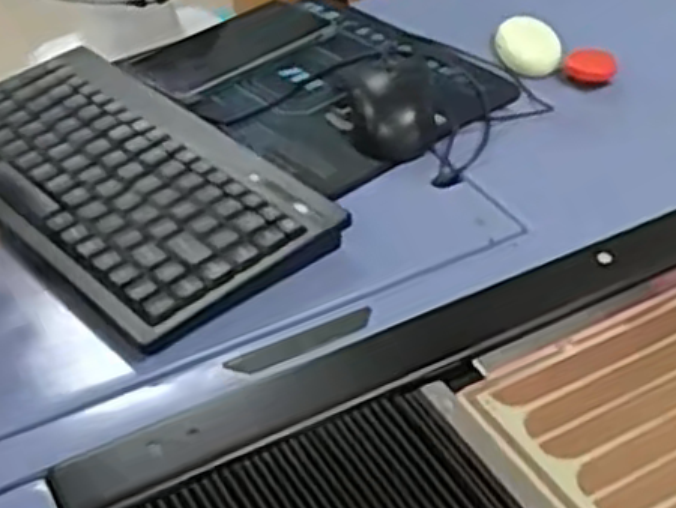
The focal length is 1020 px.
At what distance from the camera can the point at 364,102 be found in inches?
27.45

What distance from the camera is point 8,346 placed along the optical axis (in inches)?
22.19

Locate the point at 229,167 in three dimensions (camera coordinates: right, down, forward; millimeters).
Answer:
(-67, -53, 623)

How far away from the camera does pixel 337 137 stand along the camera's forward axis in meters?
0.69

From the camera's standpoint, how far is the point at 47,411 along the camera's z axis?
510mm

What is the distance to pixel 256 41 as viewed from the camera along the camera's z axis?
2.554 ft

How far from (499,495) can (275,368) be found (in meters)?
0.13

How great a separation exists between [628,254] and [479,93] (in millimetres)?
192

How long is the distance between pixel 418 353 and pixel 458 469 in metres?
0.08

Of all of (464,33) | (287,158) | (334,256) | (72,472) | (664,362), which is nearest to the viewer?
(72,472)

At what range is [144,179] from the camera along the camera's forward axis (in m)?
0.61

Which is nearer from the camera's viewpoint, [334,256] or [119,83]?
[334,256]

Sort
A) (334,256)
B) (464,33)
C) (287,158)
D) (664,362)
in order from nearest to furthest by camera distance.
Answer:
(664,362), (334,256), (287,158), (464,33)

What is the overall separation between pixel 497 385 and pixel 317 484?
0.11 meters

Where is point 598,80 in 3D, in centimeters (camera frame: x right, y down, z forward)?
(20.4, -13.6, 80.1)

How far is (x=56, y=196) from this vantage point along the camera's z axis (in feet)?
2.00

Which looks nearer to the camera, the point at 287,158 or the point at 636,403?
the point at 636,403

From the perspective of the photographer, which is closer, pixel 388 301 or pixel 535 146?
pixel 388 301

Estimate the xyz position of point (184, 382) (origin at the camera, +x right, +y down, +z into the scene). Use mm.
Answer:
(-80, 66, 523)

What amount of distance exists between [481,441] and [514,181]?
221 mm

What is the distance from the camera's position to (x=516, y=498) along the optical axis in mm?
461

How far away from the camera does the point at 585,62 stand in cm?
80.8

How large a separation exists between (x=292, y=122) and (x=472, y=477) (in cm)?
32.8
